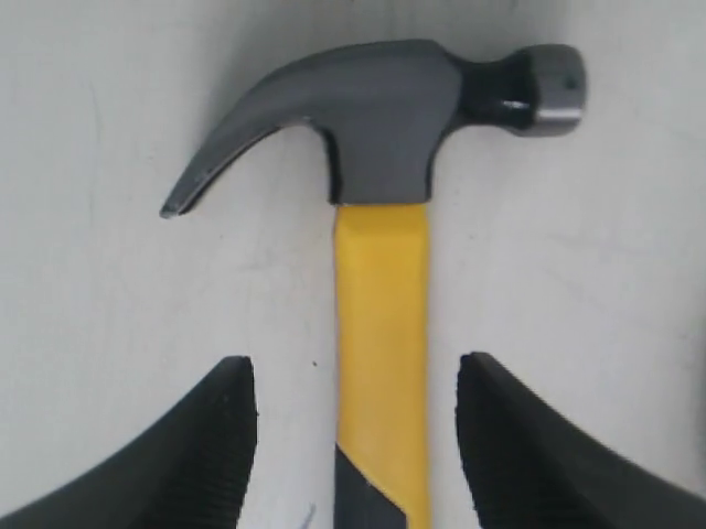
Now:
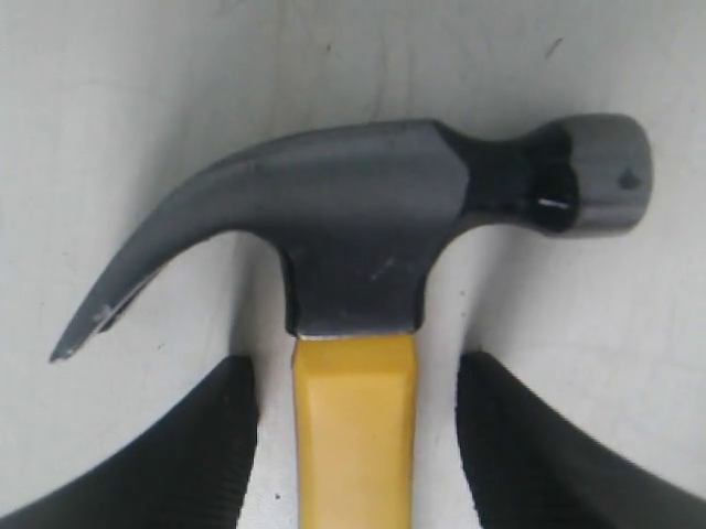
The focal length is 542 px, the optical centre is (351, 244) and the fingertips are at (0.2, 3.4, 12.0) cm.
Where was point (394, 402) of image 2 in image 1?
[412, 256]
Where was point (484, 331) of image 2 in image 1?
[475, 222]
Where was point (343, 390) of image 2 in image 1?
[374, 246]
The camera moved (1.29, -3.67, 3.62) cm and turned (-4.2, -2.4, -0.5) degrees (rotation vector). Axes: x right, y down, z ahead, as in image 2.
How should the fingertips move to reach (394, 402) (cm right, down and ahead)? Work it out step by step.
Match in image 1: (412, 256)
Lens distortion: small
Without the rotation = (412, 256) rotated by (4.2, 2.4, 0.5) degrees = (435, 217)
Shift in y = 217 - 402 = -185 px
Pixels from centre = 217 - 244 = -27 px
Depth = (focal length * move down - pixels from centre * move ahead) / shift = (542 * (-3.67) - (-27) * 3.62) / (-185) = (-1989.14 - (-97.74)) / (-185) = -1891.4 / (-185) = 10.2 cm
Right of the camera = (x - centre x) * depth / focal length = (394 - 351) * 10.2 / 542 = 0.8 cm
Down from the camera = (y - centre y) * depth / focal length = (402 - 244) * 10.2 / 542 = 3.0 cm
Offset = (right, down, depth) - fingertips = (0.8, 3.0, 10.2) - (0.2, 3.4, 12.0) = (0.6, -0.4, -1.8) cm
Between the fingers? maybe
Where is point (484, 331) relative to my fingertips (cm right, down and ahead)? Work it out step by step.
Match in image 1: (475, 222)
Lens distortion: small
Without the rotation = (475, 222) rotated by (4.2, 2.4, 0.5) degrees = (500, 183)
Shift in y = 183 - 331 = -148 px
Pixels from centre = 183 - 244 = -61 px
Depth = (focal length * move down - pixels from centre * move ahead) / shift = (542 * (-3.67) - (-61) * 3.62) / (-148) = (-1989.14 - (-220.82)) / (-148) = -1768.32 / (-148) = 11.9 cm
Right of the camera = (x - centre x) * depth / focal length = (484 - 351) * 11.9 / 542 = 2.9 cm
Down from the camera = (y - centre y) * depth / focal length = (331 - 244) * 11.9 / 542 = 1.9 cm
Offset = (right, down, depth) - fingertips = (2.9, 1.9, 11.9) - (0.2, 3.4, 12.0) = (2.7, -1.5, -0.1) cm
Between the fingers? maybe
